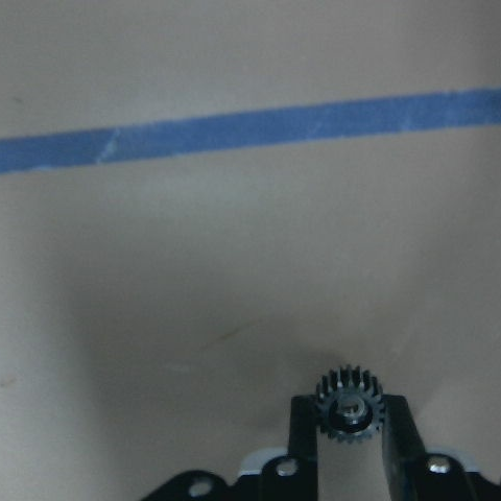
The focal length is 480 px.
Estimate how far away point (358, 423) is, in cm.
14.1
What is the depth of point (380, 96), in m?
0.139
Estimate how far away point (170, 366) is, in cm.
16.3
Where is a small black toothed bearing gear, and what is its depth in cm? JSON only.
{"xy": [351, 402], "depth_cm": 14.5}
